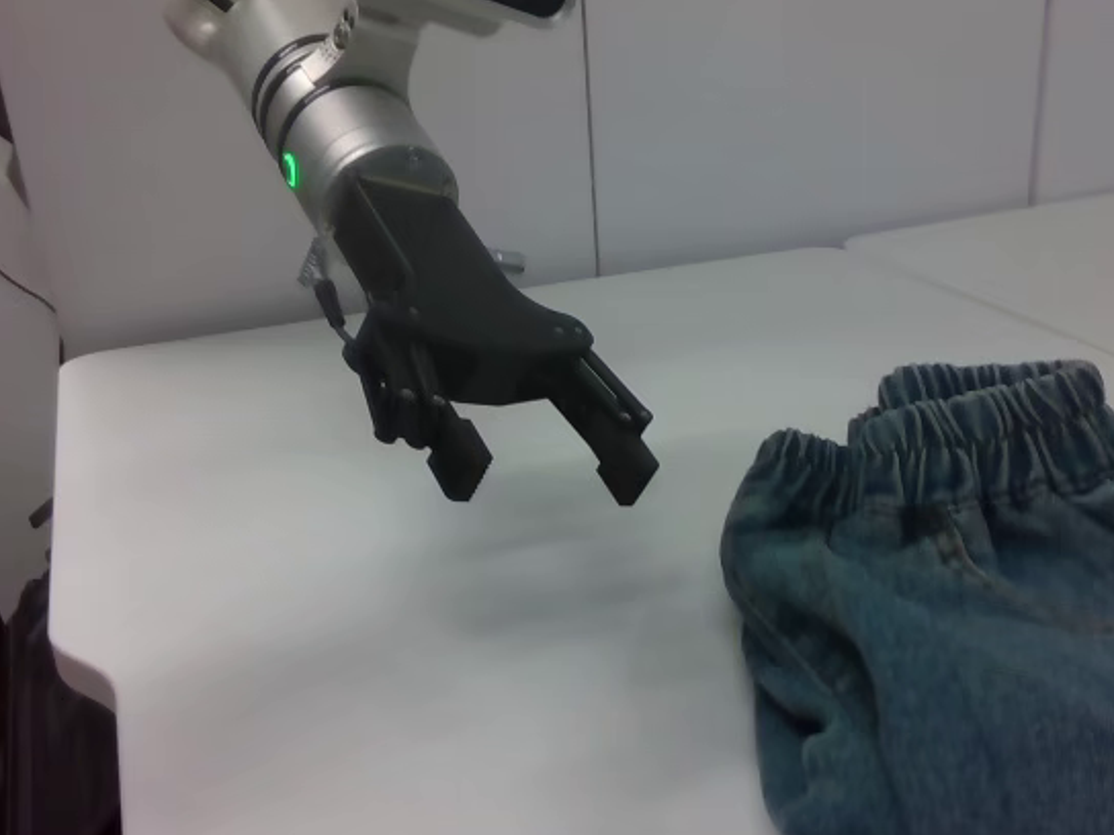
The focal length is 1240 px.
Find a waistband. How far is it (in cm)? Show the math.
Pixel: (953, 436)
Endpoints: (919, 367), (934, 504)
Size in pixels = sqrt((934 - 919)**2 + (504 - 367)**2) = 138 px
True size ~ 5.5 cm
Distance from the camera = focal length * true size / size in pixels = 1240 * 5.5 / 138 = 49.4 cm
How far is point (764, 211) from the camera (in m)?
0.996
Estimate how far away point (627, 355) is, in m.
0.789
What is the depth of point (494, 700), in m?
0.450
